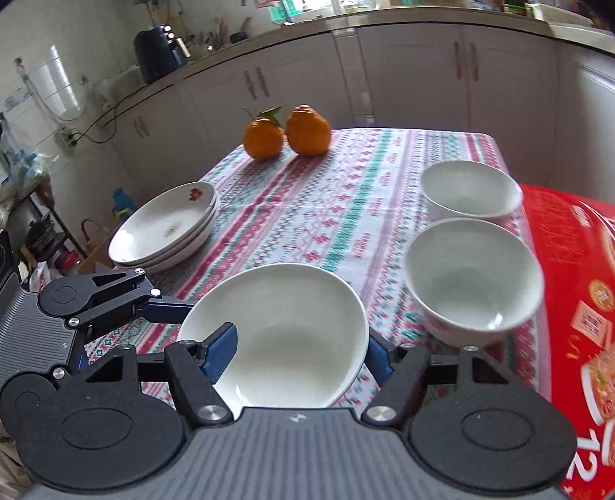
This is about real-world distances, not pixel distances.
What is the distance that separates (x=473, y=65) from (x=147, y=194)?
2054mm

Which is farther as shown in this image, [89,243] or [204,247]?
[89,243]

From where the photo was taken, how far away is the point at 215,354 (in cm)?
10.4

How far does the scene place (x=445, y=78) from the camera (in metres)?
0.75

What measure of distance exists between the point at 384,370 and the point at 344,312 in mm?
50

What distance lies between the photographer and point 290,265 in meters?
0.17

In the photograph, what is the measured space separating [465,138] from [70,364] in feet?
1.97

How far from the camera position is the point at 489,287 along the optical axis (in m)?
0.20

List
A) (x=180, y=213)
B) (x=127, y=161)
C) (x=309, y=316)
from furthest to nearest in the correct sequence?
(x=127, y=161) > (x=180, y=213) > (x=309, y=316)

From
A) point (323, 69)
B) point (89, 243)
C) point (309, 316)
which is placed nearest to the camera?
point (309, 316)

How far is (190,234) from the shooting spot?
322 millimetres

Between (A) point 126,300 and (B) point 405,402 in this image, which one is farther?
(A) point 126,300

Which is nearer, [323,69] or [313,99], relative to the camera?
[323,69]

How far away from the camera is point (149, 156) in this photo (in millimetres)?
1532

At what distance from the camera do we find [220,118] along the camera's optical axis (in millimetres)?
1202

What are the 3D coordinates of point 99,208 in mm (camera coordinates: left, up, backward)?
(1294, 364, -1514)

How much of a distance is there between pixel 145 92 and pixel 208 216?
1.38m

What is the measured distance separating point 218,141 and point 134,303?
1.34 metres

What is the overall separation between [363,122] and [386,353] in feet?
3.64

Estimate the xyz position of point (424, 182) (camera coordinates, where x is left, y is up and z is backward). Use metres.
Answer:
(-0.130, 0.083, -0.266)

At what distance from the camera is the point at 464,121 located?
83.8 cm

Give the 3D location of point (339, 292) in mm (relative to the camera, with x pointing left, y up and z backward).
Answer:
(-22, -15, -149)

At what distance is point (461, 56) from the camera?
2.170 ft
